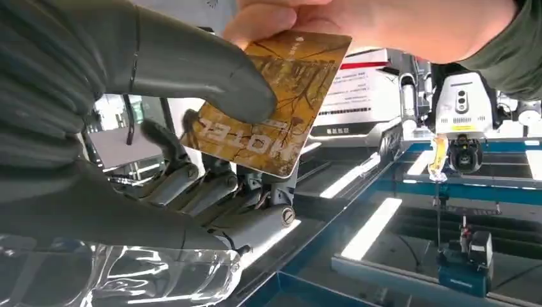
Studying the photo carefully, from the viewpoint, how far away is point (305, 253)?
2674 mm

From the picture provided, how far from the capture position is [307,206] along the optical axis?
4042 millimetres

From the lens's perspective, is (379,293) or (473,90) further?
(379,293)

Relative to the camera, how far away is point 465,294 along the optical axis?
1853 mm

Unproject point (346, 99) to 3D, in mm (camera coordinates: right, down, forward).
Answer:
(1776, -1352, 6603)

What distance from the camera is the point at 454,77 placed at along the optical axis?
1.56 metres

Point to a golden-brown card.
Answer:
[282, 109]

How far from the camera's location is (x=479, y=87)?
4.895ft

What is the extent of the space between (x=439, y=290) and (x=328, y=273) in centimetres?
92.3

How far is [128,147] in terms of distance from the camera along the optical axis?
1.36 meters

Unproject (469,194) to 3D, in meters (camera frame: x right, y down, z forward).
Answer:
(2.564, 0.505, 3.545)

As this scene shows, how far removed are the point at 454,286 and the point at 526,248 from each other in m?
1.53

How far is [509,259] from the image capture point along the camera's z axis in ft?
8.39

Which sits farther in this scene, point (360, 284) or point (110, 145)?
point (360, 284)

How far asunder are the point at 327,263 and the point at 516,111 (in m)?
1.94

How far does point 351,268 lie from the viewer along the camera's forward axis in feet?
8.10

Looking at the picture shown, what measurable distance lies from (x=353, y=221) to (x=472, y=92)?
7.119ft

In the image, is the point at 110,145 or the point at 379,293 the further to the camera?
the point at 379,293
